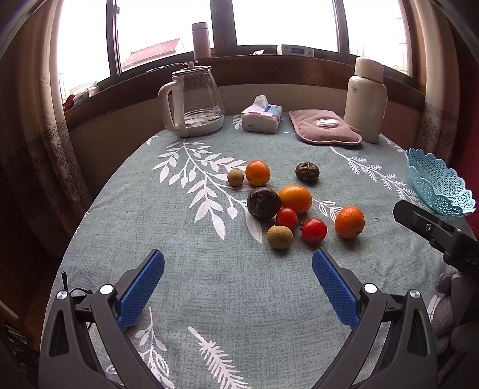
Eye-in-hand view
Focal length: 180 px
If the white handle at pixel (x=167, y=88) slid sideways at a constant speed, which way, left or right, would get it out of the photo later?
Right
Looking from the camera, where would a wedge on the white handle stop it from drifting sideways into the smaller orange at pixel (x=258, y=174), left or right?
Right
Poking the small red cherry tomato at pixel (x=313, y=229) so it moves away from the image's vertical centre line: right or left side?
Left
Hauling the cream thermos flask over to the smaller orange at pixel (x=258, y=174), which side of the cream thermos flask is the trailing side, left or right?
Right
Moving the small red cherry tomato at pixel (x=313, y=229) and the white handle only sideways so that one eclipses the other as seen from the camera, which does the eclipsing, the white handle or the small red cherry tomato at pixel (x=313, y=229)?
The small red cherry tomato
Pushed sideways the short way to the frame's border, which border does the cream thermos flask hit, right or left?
Right
